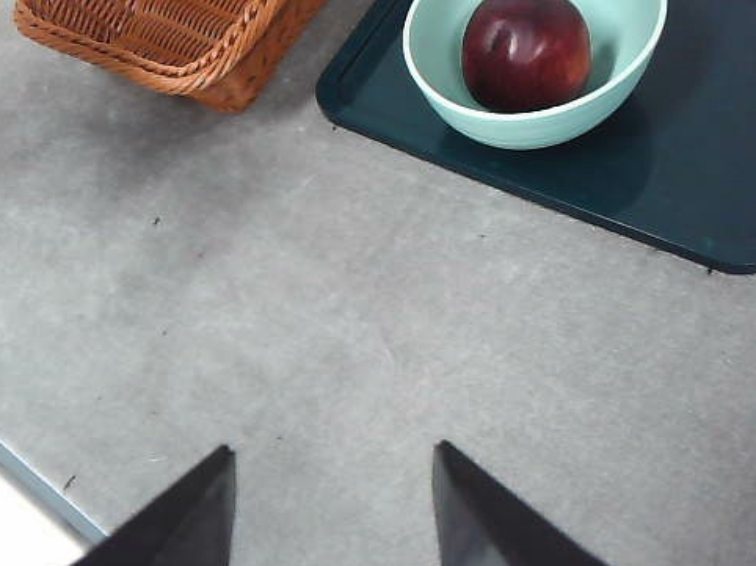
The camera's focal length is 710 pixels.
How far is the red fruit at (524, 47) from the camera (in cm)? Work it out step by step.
True size ≈ 5.8 cm
Endpoints: (464, 52), (589, 42)
Size in pixels = √((589 − 464)² + (52 − 42)²) = 125 px
Depth = focal length × true size ÷ size in pixels = 710 × 5.8 ÷ 125 = 32.9 cm
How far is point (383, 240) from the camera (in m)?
0.38
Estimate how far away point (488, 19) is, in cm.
34.2
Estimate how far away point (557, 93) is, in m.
0.34
